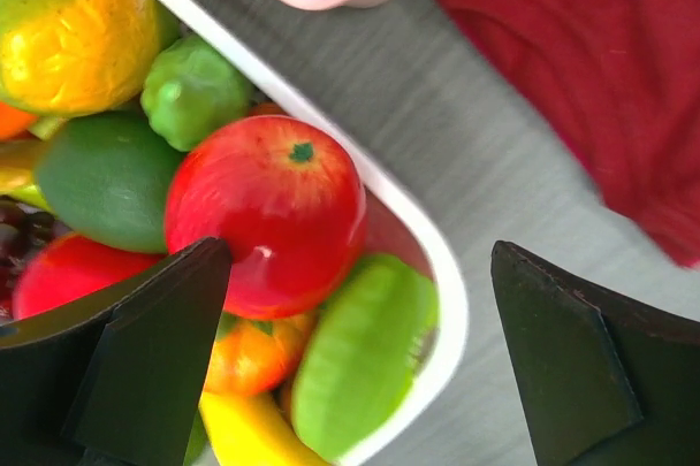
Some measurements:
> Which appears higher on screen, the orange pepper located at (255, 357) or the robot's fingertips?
the robot's fingertips
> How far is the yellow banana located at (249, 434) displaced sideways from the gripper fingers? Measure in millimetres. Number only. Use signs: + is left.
+57
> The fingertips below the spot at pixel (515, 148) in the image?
yes
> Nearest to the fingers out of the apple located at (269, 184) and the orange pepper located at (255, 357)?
apple
